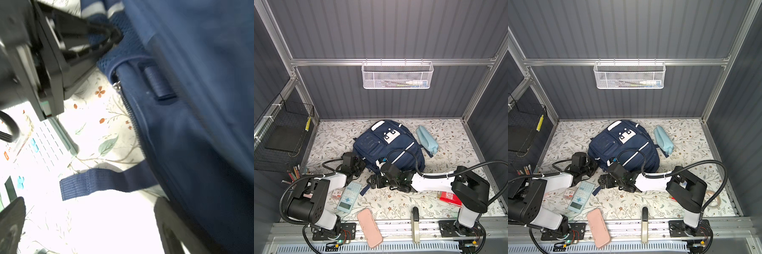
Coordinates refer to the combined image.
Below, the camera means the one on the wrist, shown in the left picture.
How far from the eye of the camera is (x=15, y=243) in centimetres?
7.0

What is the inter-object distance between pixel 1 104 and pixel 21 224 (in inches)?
3.11

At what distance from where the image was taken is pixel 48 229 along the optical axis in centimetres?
18.0

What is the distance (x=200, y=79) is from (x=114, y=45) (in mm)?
79

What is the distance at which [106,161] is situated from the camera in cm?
16.5

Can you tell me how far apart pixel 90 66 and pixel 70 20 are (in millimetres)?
40

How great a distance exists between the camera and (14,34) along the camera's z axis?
0.186 ft

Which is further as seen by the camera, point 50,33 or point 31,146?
point 31,146

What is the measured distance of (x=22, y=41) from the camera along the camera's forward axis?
2.32 inches

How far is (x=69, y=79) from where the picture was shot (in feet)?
0.333

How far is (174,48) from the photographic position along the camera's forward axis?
0.333 feet

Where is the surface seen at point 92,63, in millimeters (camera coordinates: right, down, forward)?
(-31, -51, 118)

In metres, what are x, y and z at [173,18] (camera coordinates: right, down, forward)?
(0.029, -0.067, 0.103)

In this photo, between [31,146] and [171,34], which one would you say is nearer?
[171,34]

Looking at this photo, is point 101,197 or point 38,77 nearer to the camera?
point 38,77

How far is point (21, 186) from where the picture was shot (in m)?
0.187

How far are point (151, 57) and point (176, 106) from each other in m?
0.040
